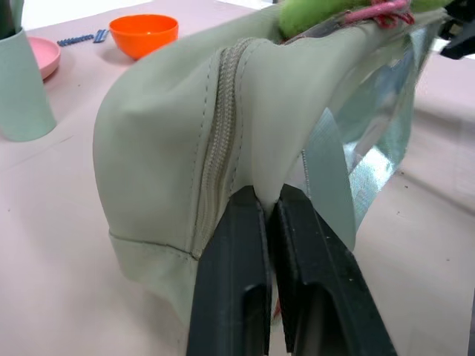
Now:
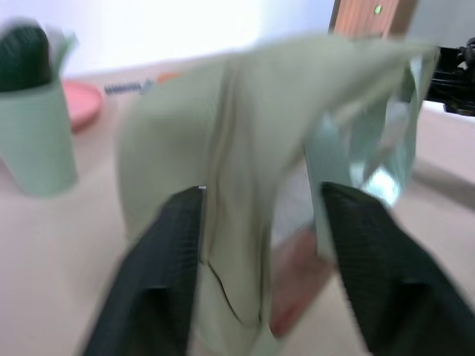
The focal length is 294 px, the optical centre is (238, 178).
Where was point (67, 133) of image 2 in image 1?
[38, 83]
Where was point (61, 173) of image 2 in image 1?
[39, 122]
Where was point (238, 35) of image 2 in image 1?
out of view
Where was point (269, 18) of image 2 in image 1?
out of view
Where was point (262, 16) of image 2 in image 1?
out of view
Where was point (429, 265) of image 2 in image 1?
on the gripper
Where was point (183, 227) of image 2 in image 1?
on the gripper
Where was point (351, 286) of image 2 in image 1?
on the gripper
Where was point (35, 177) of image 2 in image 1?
[16, 127]
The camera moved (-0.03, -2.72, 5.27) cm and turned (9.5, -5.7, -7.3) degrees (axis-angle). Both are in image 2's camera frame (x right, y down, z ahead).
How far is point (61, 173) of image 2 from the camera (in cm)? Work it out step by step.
In image 1: (39, 122)
Lens distortion: small
Corrected for the turn = (39, 122) rotated by (-9.5, 5.7, 7.3) degrees = (88, 152)
Disparity in x = 88 − 61 = 27 px
Pixels from centre = 88 − 238 = -150 px
Depth = (focal length × move right − pixels from centre × move ahead) ÷ disparity = (294 × (-0.03) − (-150) × 5.27) ÷ 27 = (-8.82 − (-790.5)) ÷ 27 = 781.68 ÷ 27 = 29.0 cm
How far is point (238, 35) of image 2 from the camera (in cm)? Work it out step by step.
In image 1: out of view, so can't triangulate
Depth ≈ 86.5 cm
